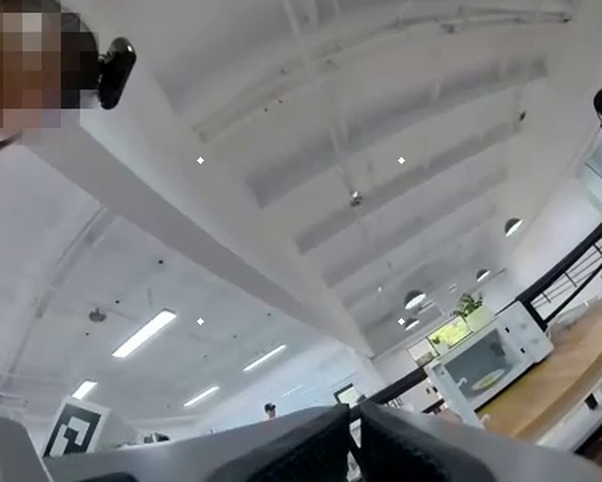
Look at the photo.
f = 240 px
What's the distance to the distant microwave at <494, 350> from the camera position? 0.71 m.
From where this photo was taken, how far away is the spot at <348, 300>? 5.14 m.
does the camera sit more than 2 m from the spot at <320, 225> Yes.
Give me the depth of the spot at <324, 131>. 2.80 m.
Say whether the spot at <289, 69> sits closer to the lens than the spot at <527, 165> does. Yes.
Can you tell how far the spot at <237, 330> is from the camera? 4.42 m.
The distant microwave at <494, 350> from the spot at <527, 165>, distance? 5.48 m.
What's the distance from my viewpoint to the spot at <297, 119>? 2.58 m.
